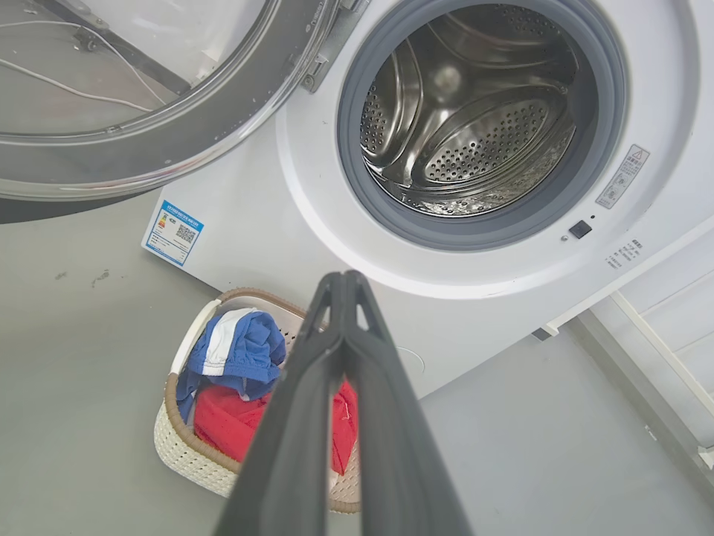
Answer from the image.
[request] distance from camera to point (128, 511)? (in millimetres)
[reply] about 421 millimetres
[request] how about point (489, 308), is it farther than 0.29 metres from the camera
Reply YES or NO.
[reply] YES
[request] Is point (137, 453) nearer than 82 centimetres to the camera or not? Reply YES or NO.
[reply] YES
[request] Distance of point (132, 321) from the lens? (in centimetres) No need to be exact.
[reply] about 56 centimetres
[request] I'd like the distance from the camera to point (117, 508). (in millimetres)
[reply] about 417 millimetres
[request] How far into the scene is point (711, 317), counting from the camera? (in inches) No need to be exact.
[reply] about 60 inches
